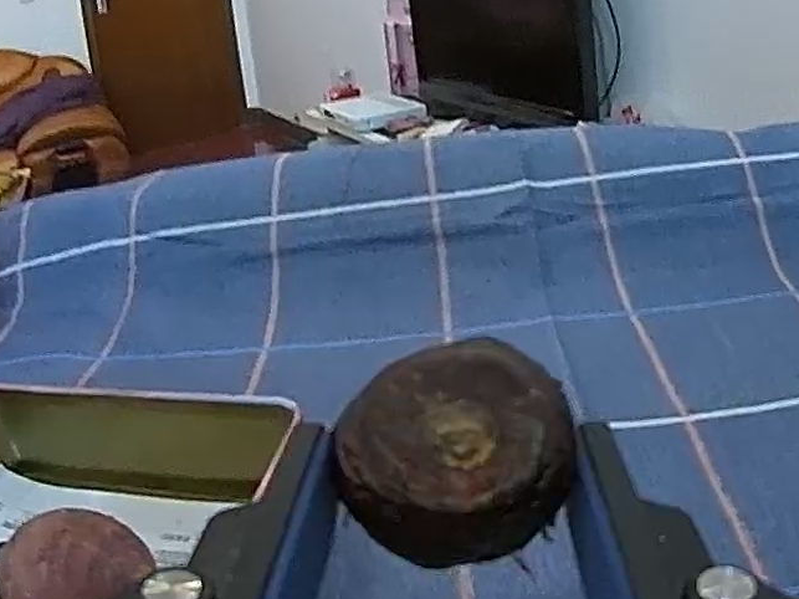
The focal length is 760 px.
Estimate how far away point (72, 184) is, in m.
2.922
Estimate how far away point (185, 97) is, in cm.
418.5
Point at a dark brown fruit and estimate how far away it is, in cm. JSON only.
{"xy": [457, 454], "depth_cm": 10.5}
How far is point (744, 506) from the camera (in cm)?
23.0
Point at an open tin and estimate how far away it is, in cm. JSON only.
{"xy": [124, 434], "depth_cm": 25.2}
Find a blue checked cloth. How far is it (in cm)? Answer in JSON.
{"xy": [720, 272], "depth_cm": 38.2}
